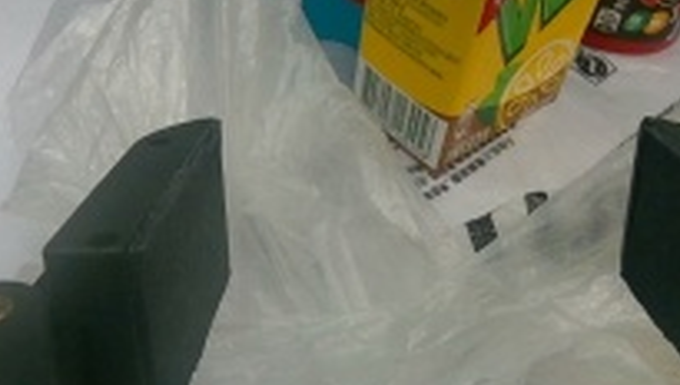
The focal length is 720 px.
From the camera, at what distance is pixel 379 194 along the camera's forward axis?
0.514 feet

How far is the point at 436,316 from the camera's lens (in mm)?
138

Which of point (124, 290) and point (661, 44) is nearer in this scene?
point (124, 290)

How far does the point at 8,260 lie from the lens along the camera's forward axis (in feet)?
0.638

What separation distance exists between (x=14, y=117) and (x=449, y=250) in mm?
123

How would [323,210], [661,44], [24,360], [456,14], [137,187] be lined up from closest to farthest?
1. [24,360]
2. [137,187]
3. [323,210]
4. [456,14]
5. [661,44]

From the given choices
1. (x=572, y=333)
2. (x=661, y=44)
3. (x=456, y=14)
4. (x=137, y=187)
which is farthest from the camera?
(x=661, y=44)

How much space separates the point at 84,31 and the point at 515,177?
0.442 feet

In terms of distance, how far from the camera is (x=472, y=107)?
21.4 centimetres

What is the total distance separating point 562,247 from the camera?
15.1 centimetres

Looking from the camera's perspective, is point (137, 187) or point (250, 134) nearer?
point (137, 187)

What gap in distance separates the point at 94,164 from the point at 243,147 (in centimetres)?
3.4

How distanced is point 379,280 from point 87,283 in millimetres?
86

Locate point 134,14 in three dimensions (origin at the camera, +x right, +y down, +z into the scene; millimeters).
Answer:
(-49, -43, 176)

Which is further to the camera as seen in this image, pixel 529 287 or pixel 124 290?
pixel 529 287

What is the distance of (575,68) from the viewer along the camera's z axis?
0.882ft

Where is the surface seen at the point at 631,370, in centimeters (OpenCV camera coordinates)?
(6.4, 3.9, 15.3)

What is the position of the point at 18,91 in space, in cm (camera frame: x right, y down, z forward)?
(-8.6, -2.7, 19.7)

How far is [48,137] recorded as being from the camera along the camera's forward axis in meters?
0.170

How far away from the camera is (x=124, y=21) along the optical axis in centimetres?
17.6

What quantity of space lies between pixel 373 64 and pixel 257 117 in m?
0.063

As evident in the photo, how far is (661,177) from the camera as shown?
0.318ft

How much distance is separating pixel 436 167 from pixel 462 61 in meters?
0.040
